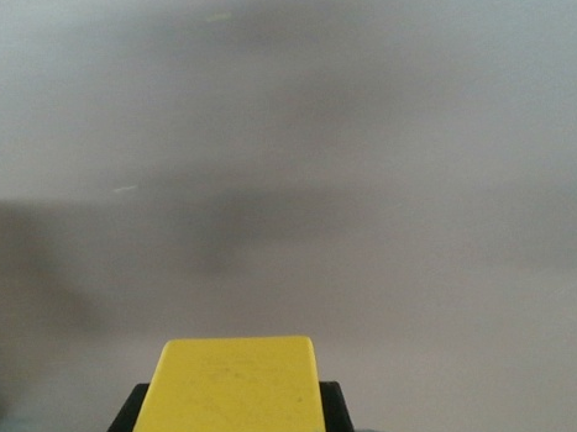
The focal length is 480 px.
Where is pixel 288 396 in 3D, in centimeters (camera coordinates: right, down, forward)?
(0.0, 5.1, 13.2)

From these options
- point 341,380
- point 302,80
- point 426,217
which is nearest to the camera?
point 302,80

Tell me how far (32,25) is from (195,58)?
4.36 inches

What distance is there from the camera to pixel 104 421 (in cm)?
46.6

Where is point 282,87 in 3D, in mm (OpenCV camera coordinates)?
(-4, -76, 283)

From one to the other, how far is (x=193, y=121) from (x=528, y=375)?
287 millimetres

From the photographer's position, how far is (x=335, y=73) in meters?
0.273

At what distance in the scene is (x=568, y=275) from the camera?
0.296 m

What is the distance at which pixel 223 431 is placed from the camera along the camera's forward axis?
0.397 feet

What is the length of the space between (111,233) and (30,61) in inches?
5.15

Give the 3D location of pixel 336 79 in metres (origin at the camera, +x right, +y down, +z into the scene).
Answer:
(0.027, -0.077, 0.275)

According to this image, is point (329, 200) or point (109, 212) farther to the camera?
point (109, 212)

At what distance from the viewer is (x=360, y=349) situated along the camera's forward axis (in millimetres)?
356

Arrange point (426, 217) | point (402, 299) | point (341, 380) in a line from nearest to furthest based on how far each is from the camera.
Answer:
point (426, 217), point (402, 299), point (341, 380)

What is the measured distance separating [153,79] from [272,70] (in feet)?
0.251

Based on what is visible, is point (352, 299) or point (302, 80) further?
point (352, 299)

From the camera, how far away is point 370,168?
293 millimetres

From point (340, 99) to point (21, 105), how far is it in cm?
22.1

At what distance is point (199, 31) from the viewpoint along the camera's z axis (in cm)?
27.8

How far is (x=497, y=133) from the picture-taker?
0.269 meters

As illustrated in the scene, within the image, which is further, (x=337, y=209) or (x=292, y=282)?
(x=292, y=282)

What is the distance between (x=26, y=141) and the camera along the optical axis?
0.337m

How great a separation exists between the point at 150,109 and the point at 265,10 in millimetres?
97
